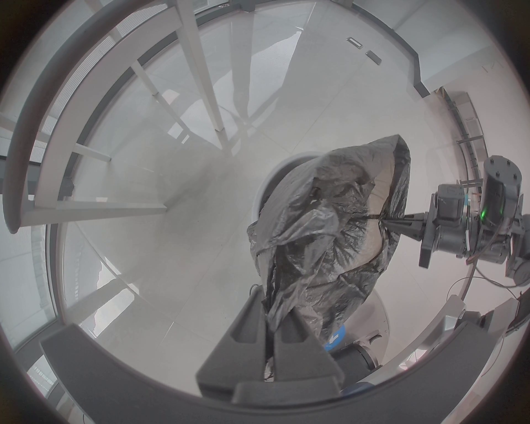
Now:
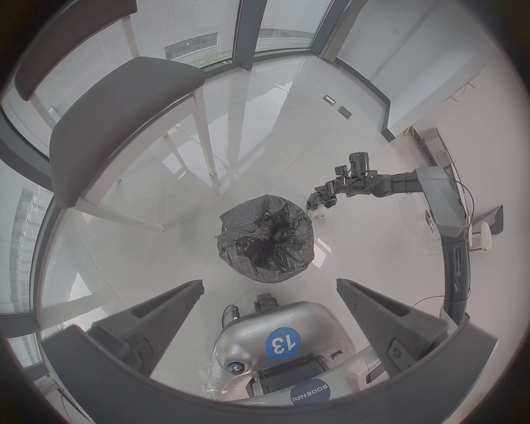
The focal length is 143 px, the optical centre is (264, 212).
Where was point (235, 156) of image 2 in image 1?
[247, 105]
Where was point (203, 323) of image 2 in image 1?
[226, 310]
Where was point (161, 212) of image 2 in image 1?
[161, 188]
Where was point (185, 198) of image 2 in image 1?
[187, 166]
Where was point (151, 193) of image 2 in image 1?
[146, 166]
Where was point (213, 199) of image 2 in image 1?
[224, 163]
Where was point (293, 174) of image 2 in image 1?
[324, 125]
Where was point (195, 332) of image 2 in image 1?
[218, 318]
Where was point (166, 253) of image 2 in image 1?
[174, 237]
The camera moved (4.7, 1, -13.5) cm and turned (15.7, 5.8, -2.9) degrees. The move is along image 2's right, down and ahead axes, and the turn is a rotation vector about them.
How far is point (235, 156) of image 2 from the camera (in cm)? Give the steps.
In image 1: (247, 105)
Lens distortion: too large to triangulate
Estimated depth ≈ 65.4 cm
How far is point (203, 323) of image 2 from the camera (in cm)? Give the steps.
In image 1: (226, 310)
Lens distortion: too large to triangulate
Estimated depth ≈ 46.3 cm
